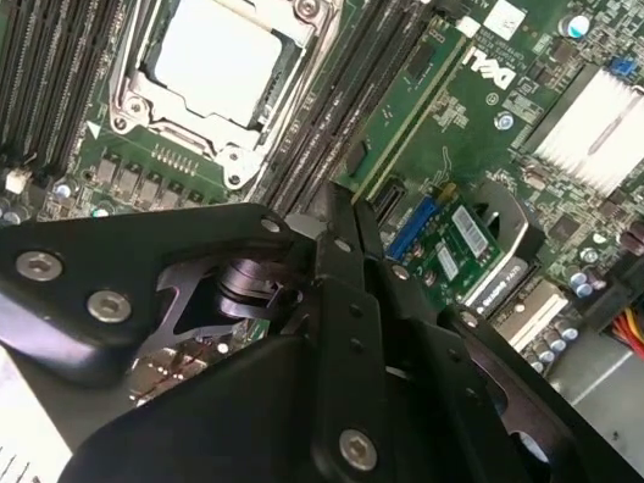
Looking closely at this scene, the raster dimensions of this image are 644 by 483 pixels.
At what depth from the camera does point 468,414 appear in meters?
0.081

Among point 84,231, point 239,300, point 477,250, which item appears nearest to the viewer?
point 84,231

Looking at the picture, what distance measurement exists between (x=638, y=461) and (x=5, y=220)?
32.0 cm

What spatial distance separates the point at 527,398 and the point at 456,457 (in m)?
0.039

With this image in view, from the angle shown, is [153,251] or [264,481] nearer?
[264,481]

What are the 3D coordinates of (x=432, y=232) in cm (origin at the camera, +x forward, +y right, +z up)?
(21.6, 4.9, 0.4)

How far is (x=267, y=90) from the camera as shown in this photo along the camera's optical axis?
201mm

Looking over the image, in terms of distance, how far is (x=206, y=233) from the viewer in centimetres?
10.3

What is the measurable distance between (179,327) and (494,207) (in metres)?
0.132

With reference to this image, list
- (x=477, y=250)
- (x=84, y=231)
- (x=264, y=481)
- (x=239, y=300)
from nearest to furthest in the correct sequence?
(x=264, y=481), (x=84, y=231), (x=239, y=300), (x=477, y=250)

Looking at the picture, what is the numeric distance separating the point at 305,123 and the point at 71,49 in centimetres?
10.2

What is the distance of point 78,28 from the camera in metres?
0.191

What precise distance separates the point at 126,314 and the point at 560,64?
0.664 ft

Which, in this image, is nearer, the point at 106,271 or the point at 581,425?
the point at 106,271

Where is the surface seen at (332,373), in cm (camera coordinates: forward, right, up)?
(7.6, 0.2, -2.1)

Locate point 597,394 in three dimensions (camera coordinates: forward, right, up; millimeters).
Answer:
(251, 141, -79)

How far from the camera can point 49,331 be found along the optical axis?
0.067 metres

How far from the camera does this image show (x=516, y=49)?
200mm

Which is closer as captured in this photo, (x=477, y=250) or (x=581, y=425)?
(x=581, y=425)

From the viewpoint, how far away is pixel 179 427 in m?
0.064

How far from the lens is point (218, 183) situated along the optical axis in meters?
0.226

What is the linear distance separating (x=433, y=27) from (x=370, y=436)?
169 mm

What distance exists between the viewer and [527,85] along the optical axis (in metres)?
0.208
